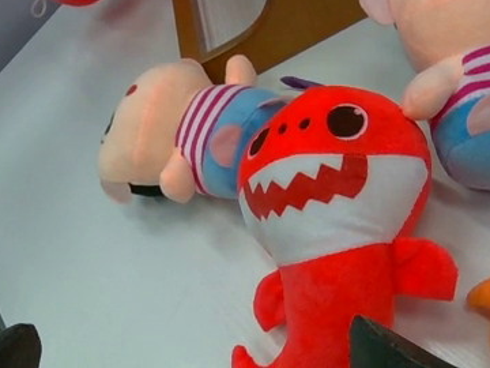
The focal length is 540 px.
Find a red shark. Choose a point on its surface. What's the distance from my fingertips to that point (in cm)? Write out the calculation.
Where the fingertips would meet: pixel (192, 332), depth ≈ 14.9 cm
Red shark: pixel (336, 173), depth ≈ 29.0 cm
Forward = object depth - fingertip depth = 29.0 - 14.9 = 14.1 cm
Right of the fingertips ≈ 7.3 cm
Down from the fingertips ≈ -6.7 cm
Distance = √(forward² + right² + down²) = √(14.1² + 7.3² + (-6.7)²) = 17.2 cm
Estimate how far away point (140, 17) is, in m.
0.644
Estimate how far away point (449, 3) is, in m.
0.301
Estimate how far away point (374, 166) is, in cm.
29.0
